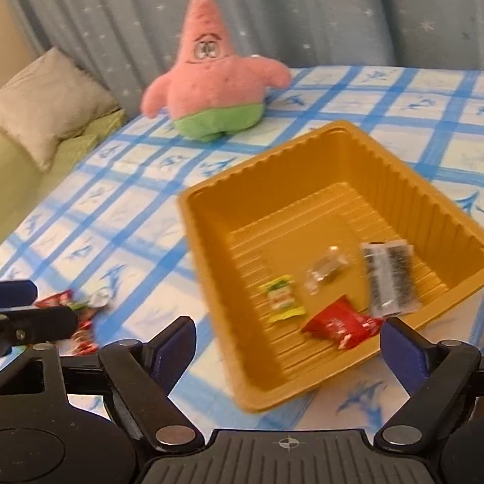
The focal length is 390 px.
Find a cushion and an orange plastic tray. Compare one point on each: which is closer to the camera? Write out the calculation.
Cushion: at (52, 98), depth ≈ 120.8 cm
Orange plastic tray: at (259, 222), depth ≈ 44.6 cm
Compare the depths: 44.6 < 120.8
Closer: orange plastic tray
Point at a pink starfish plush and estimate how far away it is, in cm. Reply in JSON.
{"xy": [213, 92], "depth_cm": 55.4}
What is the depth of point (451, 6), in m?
0.60
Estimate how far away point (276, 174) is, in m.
0.43
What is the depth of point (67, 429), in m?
0.05
